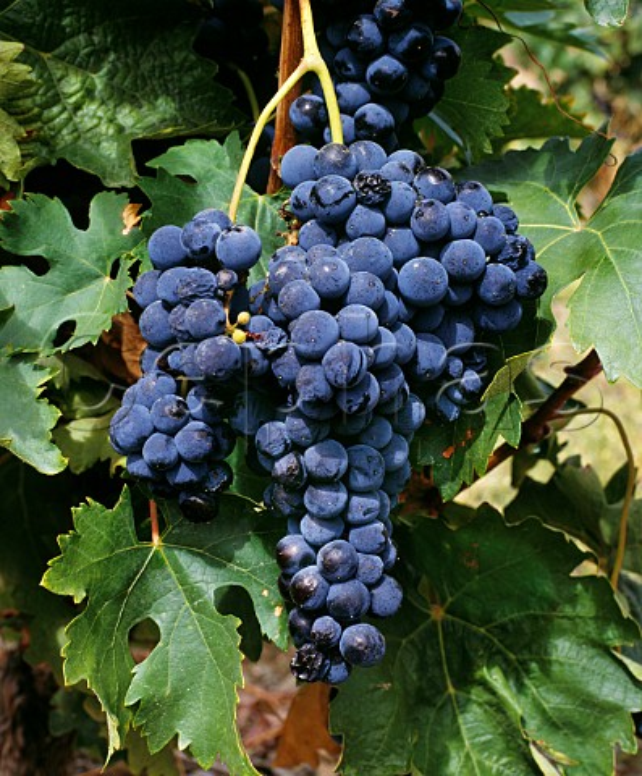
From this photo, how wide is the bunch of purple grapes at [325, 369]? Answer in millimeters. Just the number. 111
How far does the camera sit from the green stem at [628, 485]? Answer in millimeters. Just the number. 679
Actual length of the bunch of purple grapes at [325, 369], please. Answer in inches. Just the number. 6.6
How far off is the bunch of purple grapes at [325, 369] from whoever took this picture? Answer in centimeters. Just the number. 45.8
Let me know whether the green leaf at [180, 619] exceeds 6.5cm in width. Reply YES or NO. YES.
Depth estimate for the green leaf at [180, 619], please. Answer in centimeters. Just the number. 53.7
